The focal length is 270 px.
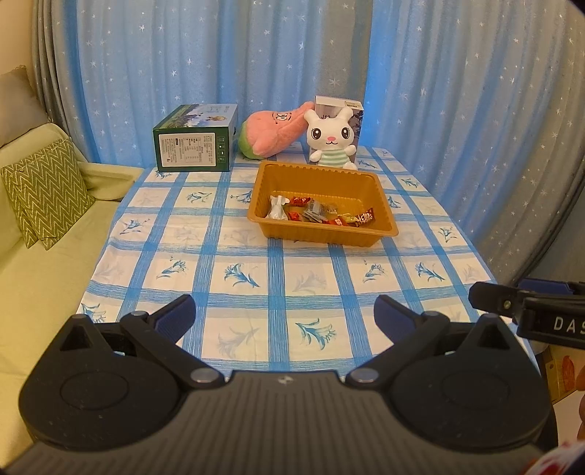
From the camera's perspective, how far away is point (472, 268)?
0.494 m

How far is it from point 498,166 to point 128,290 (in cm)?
132.9

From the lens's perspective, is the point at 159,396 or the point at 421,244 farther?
the point at 421,244

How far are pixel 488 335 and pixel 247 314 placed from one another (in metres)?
0.360

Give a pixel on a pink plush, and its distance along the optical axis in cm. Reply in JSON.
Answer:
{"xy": [272, 133], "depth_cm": 71.7}

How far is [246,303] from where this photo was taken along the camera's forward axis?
0.411 metres

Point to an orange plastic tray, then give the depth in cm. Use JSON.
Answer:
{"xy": [384, 199], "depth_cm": 54.5}

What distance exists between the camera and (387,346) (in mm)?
363

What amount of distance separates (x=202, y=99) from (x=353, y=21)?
0.621 m

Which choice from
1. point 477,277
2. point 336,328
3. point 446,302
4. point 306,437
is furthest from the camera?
point 477,277

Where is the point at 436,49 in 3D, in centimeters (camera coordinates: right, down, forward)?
(50.9, -61.5, 66.0)

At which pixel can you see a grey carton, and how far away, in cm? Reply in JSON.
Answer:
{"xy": [340, 106], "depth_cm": 67.8}

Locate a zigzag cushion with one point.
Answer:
(47,190)

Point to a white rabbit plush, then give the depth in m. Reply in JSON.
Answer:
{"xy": [331, 141], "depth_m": 0.663}

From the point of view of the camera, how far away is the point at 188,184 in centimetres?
65.0

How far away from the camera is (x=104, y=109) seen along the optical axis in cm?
102.9

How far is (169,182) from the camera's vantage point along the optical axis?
65.3cm

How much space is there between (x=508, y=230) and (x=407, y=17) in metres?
1.092

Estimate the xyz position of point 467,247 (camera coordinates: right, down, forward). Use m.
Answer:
(0.437, 0.039, 0.547)

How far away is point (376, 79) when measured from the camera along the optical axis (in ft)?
2.718

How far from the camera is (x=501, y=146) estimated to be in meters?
0.827

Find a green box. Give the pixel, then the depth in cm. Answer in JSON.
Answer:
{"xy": [195, 141], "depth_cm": 64.9}

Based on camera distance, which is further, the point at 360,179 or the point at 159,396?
the point at 360,179
